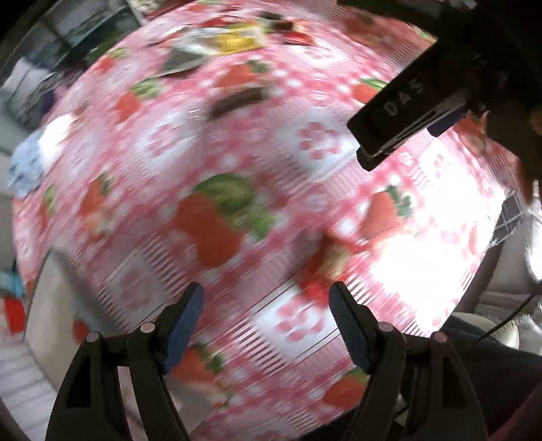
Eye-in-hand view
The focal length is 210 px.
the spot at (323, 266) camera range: 17 centimetres
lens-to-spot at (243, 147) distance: 19 centimetres
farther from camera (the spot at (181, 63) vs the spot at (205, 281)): the spot at (181, 63)
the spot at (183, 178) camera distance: 19 centimetres
